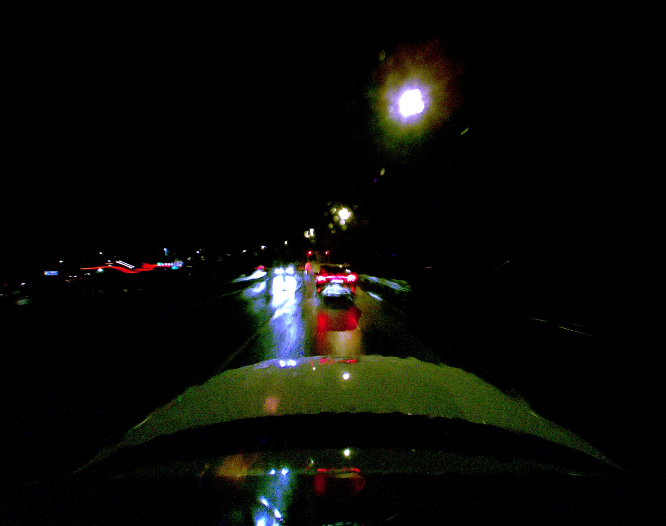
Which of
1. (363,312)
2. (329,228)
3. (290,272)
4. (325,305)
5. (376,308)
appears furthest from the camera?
(329,228)

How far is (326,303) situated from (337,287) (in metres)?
0.79

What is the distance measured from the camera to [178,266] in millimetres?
27359

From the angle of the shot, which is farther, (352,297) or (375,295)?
(375,295)

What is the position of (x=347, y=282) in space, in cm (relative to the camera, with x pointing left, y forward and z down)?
(-36, 977, 83)

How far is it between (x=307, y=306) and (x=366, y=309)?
7.00 feet

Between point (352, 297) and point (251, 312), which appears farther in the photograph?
point (352, 297)

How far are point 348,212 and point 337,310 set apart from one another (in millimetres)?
28597

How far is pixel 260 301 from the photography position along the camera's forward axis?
33.5 ft

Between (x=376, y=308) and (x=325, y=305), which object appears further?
(x=325, y=305)

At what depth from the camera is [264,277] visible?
2850 cm

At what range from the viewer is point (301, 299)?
34.8 feet

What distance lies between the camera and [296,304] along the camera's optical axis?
31.4ft

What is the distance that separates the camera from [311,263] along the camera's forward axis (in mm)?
27127

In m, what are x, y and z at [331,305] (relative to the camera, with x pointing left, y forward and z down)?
(0.23, 8.87, 1.55)

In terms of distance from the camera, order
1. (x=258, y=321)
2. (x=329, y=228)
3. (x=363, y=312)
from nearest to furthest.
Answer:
(x=258, y=321)
(x=363, y=312)
(x=329, y=228)

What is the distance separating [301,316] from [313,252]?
800 inches

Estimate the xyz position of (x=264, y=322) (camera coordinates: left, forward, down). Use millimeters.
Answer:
(1971, 6687, 1604)

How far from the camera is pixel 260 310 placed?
823 centimetres

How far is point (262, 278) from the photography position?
25510 millimetres

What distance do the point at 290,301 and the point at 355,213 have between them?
88.9 feet

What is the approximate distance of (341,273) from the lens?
9.76 metres

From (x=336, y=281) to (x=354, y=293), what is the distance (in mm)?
822
